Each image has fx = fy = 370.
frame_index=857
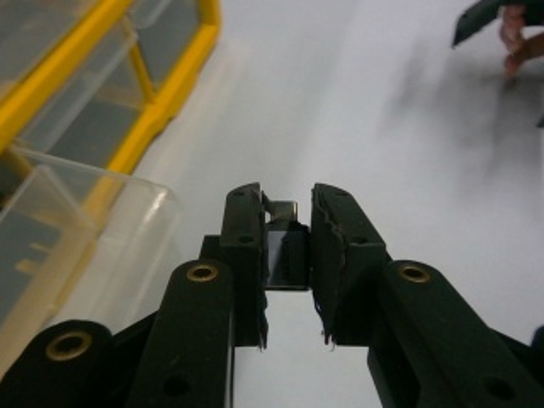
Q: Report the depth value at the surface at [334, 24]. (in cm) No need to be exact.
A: Approximately 41 cm.
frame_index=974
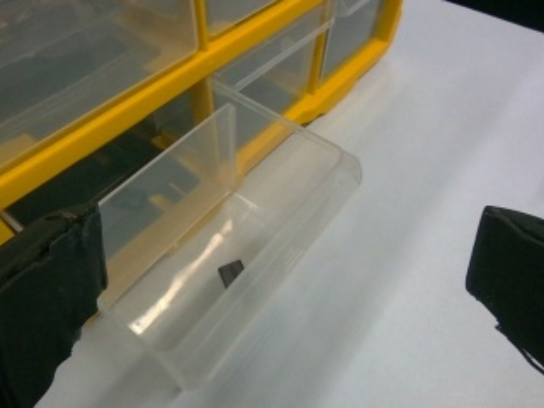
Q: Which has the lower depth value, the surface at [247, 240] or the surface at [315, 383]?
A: The surface at [315, 383].
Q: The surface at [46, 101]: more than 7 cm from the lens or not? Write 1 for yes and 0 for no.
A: 1
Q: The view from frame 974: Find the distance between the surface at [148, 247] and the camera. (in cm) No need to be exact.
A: Approximately 21 cm.
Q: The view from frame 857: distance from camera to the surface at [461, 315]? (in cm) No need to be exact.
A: Approximately 6 cm.
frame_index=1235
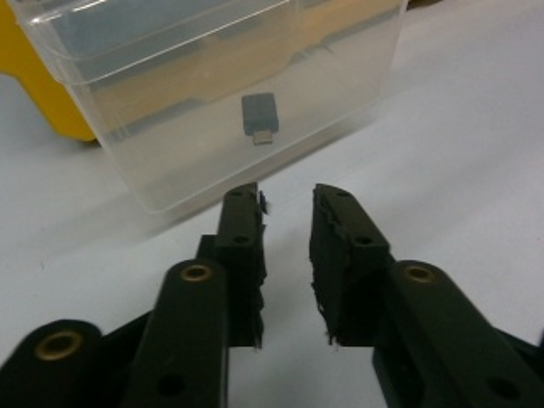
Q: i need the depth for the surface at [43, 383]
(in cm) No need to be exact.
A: Approximately 5 cm.
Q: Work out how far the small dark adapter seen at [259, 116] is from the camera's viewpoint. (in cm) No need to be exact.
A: Approximately 13 cm.
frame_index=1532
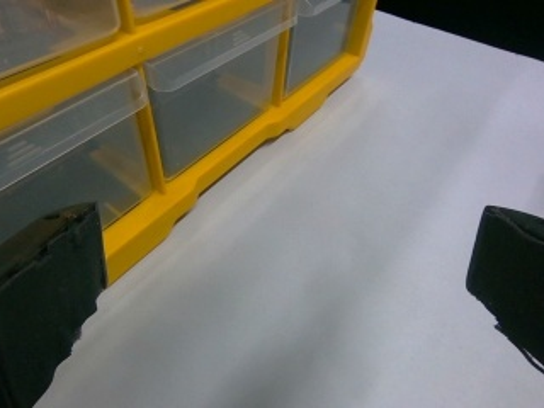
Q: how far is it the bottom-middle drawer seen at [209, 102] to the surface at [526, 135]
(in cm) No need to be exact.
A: Approximately 28 cm.
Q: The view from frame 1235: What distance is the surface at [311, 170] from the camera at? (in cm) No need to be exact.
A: Approximately 17 cm.
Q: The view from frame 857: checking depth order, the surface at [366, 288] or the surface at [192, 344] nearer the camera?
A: The surface at [192, 344].
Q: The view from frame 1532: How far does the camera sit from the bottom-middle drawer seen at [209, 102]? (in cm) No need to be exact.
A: Approximately 21 cm.
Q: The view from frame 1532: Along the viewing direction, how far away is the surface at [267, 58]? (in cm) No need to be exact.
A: Approximately 24 cm.
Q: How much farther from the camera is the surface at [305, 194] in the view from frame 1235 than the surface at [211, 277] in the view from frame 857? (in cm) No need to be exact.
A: 9 cm.
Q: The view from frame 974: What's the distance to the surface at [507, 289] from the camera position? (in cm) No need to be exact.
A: Approximately 8 cm.
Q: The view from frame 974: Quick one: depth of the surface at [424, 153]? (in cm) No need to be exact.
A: Approximately 32 cm.
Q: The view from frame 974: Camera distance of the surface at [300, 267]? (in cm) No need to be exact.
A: Approximately 25 cm.
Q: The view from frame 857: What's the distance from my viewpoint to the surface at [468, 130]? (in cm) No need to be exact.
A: Approximately 33 cm.
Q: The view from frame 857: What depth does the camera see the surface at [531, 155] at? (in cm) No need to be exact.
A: Approximately 32 cm.
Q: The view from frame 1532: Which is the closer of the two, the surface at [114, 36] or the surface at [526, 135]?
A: The surface at [114, 36].
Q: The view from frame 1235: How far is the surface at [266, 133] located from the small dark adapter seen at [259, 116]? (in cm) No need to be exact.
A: Approximately 1 cm.
